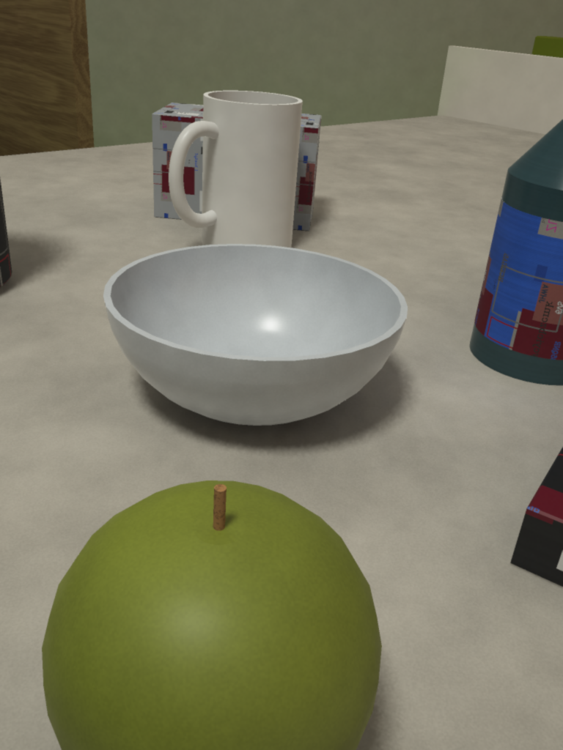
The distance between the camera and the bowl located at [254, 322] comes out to 37.1 cm.
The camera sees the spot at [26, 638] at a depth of 20.2 cm.
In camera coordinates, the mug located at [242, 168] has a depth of 47.3 cm.
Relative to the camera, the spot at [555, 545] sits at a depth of 22.9 cm.
